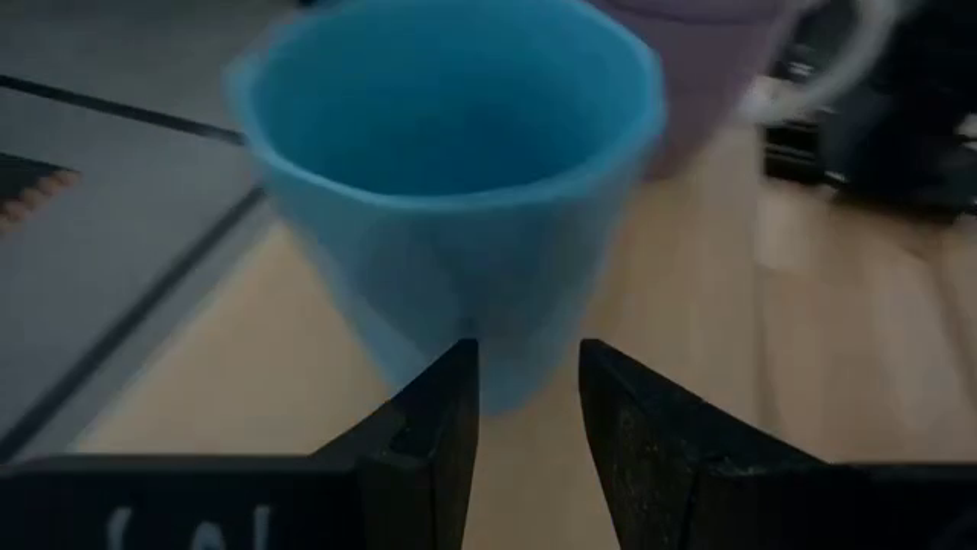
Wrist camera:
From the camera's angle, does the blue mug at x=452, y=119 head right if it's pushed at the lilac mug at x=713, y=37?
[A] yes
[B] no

A

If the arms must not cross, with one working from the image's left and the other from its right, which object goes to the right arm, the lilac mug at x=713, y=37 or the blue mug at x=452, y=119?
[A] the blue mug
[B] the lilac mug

B

